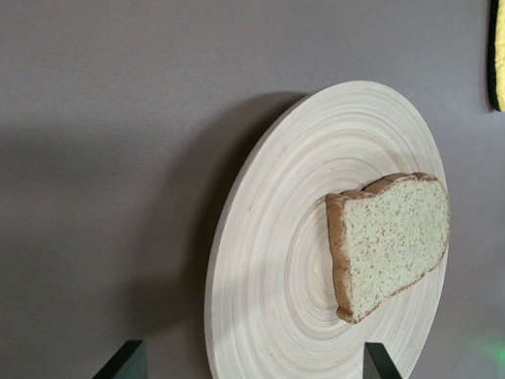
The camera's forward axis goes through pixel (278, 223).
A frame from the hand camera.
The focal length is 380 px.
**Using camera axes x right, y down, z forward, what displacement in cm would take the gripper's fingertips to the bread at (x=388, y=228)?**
(10.8, -5.8, 17.1)

